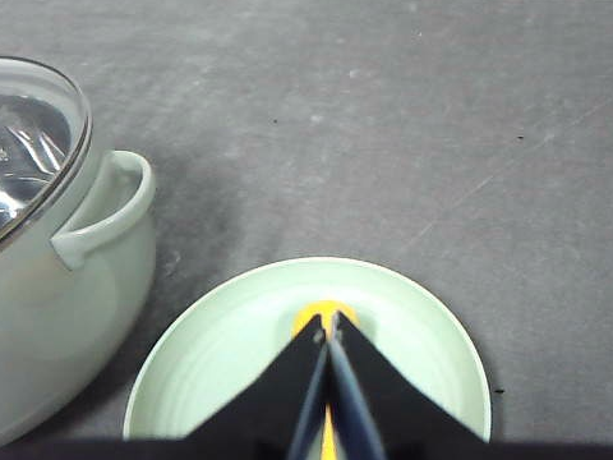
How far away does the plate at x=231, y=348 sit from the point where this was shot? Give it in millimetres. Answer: ~374mm.
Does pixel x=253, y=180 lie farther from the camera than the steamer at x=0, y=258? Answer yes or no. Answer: Yes.
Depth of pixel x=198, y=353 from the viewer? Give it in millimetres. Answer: ~370mm.
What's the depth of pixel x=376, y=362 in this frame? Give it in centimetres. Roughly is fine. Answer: ~10cm.
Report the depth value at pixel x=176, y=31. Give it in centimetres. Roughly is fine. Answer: ~73cm.
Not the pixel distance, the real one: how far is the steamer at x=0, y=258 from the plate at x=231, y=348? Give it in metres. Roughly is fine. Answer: ~0.15m.
